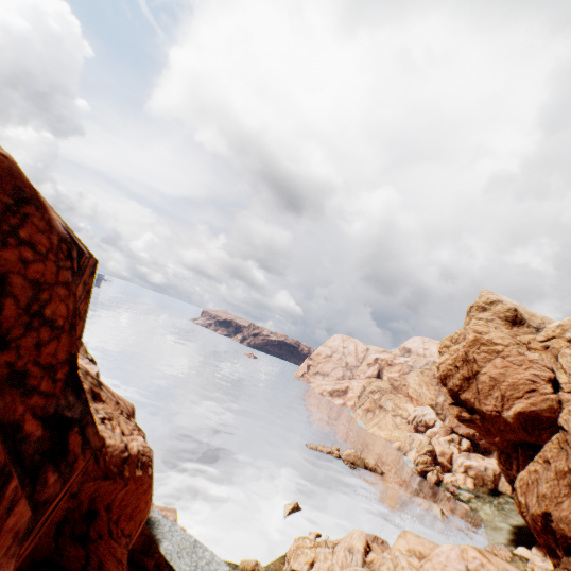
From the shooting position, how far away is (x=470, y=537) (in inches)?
2108

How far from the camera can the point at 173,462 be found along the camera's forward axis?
148 ft

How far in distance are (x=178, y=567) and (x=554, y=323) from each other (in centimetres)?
6495

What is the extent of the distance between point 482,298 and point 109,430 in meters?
71.7

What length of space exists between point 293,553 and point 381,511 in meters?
26.6

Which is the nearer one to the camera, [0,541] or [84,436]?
[0,541]

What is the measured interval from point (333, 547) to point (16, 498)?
37.6 metres

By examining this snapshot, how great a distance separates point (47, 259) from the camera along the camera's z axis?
19.2ft

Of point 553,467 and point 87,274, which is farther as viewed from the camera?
point 553,467

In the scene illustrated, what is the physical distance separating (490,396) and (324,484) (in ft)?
98.0

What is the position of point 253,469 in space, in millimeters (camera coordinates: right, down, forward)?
(-4902, 28519, 50968)

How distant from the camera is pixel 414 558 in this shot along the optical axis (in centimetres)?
2876

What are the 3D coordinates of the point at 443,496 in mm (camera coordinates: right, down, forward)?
(33580, 44997, 68774)

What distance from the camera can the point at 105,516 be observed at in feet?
36.6

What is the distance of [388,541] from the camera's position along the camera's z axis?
43.7m

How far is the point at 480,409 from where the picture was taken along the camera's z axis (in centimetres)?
5086

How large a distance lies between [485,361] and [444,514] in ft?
101

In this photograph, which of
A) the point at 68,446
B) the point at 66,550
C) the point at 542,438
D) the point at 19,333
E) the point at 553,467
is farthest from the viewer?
the point at 542,438

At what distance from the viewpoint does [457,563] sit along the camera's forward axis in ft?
83.1

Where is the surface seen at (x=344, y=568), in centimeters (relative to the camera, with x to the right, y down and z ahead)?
(530, 2539, 2888)

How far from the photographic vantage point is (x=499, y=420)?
158ft

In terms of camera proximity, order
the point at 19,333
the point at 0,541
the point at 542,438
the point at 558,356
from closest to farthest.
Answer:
the point at 0,541, the point at 19,333, the point at 542,438, the point at 558,356

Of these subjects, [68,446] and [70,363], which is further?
[70,363]
